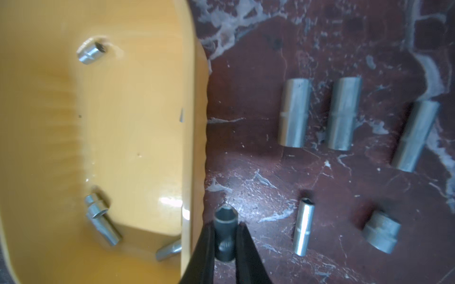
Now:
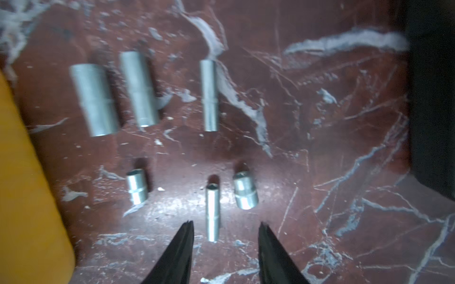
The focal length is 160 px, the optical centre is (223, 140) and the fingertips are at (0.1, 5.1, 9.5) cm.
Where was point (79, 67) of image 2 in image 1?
[300, 81]
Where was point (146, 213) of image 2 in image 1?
[284, 226]
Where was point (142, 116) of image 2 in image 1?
[339, 139]
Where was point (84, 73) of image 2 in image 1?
[302, 88]
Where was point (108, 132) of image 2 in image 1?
[297, 145]
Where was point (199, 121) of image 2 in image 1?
[382, 155]
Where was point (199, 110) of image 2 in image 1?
[387, 145]
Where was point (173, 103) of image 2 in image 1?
[361, 131]
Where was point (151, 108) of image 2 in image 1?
[349, 134]
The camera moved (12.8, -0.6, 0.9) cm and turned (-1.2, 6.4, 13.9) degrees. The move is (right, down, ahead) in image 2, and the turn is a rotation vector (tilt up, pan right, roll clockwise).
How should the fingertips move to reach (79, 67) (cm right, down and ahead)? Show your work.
In image 1: (300, 81)
Lens distortion: small
Corrected for the turn = (300, 81) rotated by (1.2, -6.4, -13.9) degrees = (264, 65)
Disparity in x = 264 - 79 = 185 px
Pixels from centre = 264 - 223 = 41 px
Depth = (focal length · move right - pixels from centre · move ahead) / disparity = (160 · 12.8 - 41 · 0.9) / 185 = (2048 - 36.9) / 185 = 2011.1 / 185 = 10.9 cm
Right of the camera ≈ -9.8 cm
Down from the camera ≈ -4.6 cm
Offset = (right, down, depth) - fingertips = (-9.8, -4.6, 10.9) - (0.1, 5.1, 9.5) = (-9.9, -9.7, 1.4) cm
Is that point where the fingertips would close? no
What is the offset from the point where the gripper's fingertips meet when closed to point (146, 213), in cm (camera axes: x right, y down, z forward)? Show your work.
In image 1: (284, 226)
Lens distortion: small
Corrected for the turn = (284, 226) rotated by (1.2, -6.4, -13.9) degrees = (281, 204)
Disparity in x = 281 - 146 = 135 px
Pixels from centre = 281 - 223 = 58 px
Depth = (focal length · move right - pixels from centre · move ahead) / disparity = (160 · 12.8 - 58 · 0.9) / 135 = (2048 - 52.2) / 135 = 1995.8 / 135 = 14.8 cm
Right of the camera ≈ -7.1 cm
Down from the camera ≈ 6.4 cm
Offset = (right, down, depth) - fingertips = (-7.1, 6.4, 14.8) - (0.1, 5.1, 9.5) = (-7.2, 1.3, 5.3) cm
Is that point where the fingertips would close? no
